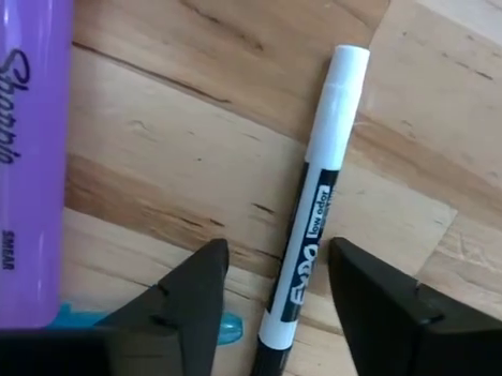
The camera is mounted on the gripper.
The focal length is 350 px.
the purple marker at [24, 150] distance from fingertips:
2.9 inches.
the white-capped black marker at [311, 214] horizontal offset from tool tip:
0.2 inches right.
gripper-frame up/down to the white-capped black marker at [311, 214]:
0.9 inches up.
